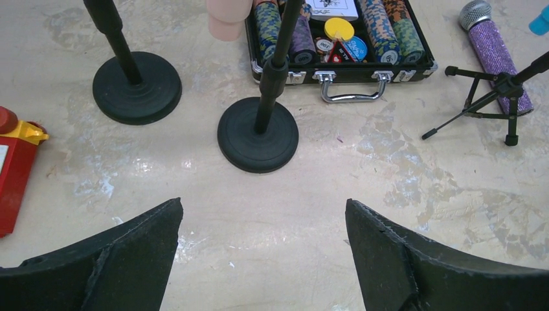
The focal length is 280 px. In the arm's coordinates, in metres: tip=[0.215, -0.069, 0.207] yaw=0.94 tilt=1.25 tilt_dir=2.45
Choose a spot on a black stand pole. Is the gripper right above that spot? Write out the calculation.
Black stand pole: at (136, 80)
Spot straight below the gripper: (243, 243)
Gap right in the picture ≈ -0.147 m
Gap up in the picture ≈ 0.192 m
Picture right, in the arm's axes = (cos(yaw), sin(yaw)) = (cos(0.94), sin(0.94)) = (0.590, 0.808)
Picture up, in the arm's axes = (-sin(yaw), cos(yaw)) = (-0.808, 0.590)
Move = gap right * picture right + gap up * picture up = -0.147 * (0.590, 0.808) + 0.192 * (-0.808, 0.590) = (-0.242, -0.005) m
Goal = tip + move = (0.215, -0.069) + (-0.242, -0.005) = (-0.027, -0.074) m
Distance to move = sqrt((-0.242)^2 + (-0.005)^2) = 0.242 m
Lined up (within 0.02 m)? 0.242 >= 0.02, so no
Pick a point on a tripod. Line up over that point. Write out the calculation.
Tripod: at (507, 82)
Spot straight below the gripper: (243, 243)
Gap right in the picture ≈ 0.339 m
Gap up in the picture ≈ 0.202 m
Picture right, in the arm's axes = (cos(yaw), sin(yaw)) = (cos(0.94), sin(0.94)) = (0.590, 0.808)
Picture up, in the arm's axes = (-sin(yaw), cos(yaw)) = (-0.808, 0.590)
Move = gap right * picture right + gap up * picture up = 0.339 * (0.590, 0.808) + 0.202 * (-0.808, 0.590) = (0.037, 0.393) m
Goal = tip + move = (0.215, -0.069) + (0.037, 0.393) = (0.252, 0.324) m
Distance to move = sqrt(0.037^2 + 0.393^2) = 0.395 m
Lined up before the move (within 0.02 m)? 0.395 >= 0.02, so no
